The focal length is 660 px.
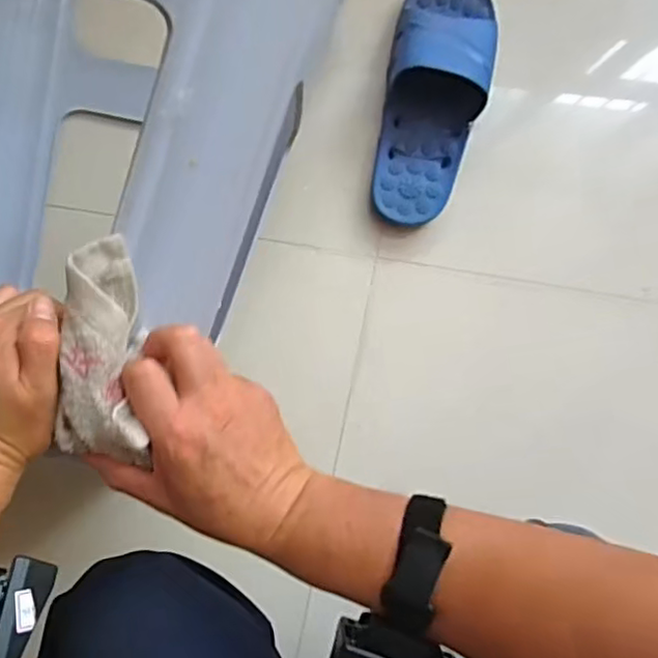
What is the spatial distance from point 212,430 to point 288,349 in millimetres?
361

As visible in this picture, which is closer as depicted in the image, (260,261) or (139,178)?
(139,178)

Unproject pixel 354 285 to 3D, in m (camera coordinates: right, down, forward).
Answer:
(0.018, -0.047, 0.762)

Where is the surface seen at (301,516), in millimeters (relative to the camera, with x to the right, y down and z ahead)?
(-20, 111, 389)

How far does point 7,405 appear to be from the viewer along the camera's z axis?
1.192ft

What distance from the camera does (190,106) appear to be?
42.8 centimetres

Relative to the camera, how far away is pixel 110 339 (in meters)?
0.379

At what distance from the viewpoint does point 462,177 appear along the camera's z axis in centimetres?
224.3

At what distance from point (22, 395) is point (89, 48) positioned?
572 millimetres

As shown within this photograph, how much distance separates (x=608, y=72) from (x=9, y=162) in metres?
1.817

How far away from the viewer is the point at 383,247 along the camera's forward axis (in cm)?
77.1

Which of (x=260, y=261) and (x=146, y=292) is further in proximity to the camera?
(x=260, y=261)

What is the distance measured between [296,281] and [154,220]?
1.038 ft

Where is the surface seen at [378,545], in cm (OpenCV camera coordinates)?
(2.2, 11.9, 37.1)

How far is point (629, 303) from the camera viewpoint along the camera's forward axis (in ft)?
2.570

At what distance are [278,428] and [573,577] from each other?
0.173m

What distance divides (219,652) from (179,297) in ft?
0.799

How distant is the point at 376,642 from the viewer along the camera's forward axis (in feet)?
1.251

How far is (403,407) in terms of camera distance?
2.571 feet

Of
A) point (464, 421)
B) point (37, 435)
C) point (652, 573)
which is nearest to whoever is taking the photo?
point (652, 573)

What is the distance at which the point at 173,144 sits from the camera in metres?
0.427

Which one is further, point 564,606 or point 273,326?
point 273,326

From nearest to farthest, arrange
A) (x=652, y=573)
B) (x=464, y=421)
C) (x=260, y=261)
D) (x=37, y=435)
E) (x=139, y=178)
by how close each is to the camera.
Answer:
(x=652, y=573) → (x=37, y=435) → (x=139, y=178) → (x=260, y=261) → (x=464, y=421)
